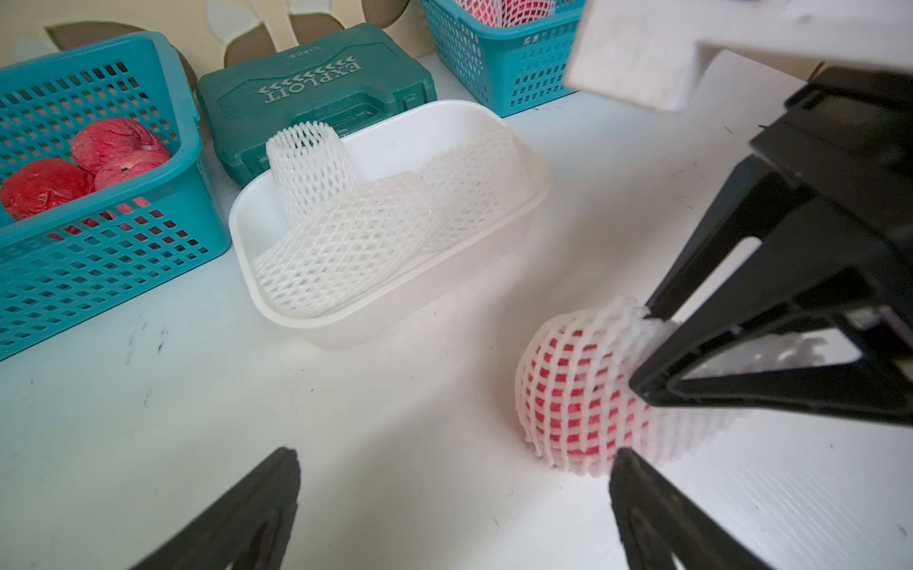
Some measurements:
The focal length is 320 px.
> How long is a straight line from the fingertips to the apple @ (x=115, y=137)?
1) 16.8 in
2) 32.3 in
1) 16.8 in
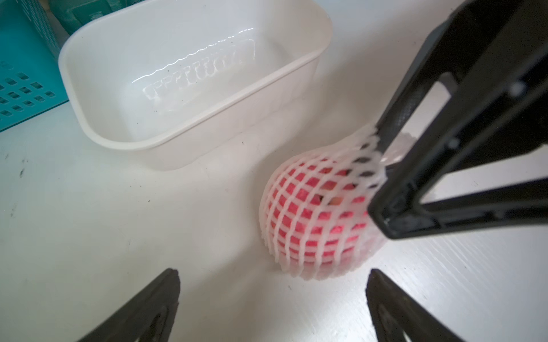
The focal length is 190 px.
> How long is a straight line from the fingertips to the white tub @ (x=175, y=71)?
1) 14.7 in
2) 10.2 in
2) 10.2 in
